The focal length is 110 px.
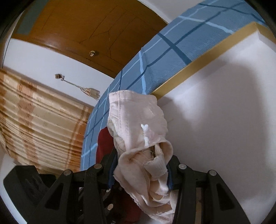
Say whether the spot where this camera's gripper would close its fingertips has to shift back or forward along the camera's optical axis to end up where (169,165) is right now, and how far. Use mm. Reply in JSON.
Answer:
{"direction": "back", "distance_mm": 39}

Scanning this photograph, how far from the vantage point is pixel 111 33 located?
77.6 cm

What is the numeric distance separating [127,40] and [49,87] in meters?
1.04

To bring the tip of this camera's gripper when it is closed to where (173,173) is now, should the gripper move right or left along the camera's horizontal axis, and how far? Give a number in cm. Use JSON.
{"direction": "right", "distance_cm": 2.9}

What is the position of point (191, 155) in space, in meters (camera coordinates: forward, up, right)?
(0.095, -0.038, 0.054)

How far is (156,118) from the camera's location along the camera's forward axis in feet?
0.36

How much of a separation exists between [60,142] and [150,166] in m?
1.72

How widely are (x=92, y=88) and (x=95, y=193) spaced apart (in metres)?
1.26

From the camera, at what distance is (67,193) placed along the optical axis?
4.7 cm

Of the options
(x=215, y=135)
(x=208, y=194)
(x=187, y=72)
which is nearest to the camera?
(x=208, y=194)

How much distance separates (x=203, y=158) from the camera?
0.275ft

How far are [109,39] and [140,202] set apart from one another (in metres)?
1.18

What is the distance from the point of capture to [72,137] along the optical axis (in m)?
1.29

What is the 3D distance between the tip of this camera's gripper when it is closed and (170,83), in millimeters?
96

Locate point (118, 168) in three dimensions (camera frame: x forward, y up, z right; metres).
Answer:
(0.091, -0.047, -0.019)

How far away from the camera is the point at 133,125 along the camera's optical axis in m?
0.10

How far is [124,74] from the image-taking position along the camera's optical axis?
37.6 cm

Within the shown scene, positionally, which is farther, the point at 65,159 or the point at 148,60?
the point at 65,159

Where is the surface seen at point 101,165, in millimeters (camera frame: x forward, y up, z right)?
(85, -42, -34)

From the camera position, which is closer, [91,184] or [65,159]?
[91,184]

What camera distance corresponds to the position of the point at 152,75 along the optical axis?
21.1 centimetres

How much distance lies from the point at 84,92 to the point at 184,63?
122.1 centimetres

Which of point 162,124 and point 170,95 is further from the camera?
point 170,95

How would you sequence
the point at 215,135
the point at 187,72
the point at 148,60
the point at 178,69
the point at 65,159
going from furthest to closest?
the point at 65,159, the point at 148,60, the point at 178,69, the point at 187,72, the point at 215,135

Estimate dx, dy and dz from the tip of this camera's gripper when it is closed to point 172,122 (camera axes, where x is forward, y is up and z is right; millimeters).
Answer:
(1, 32, 41)

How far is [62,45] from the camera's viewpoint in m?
0.68

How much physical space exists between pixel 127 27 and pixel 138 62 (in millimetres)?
857
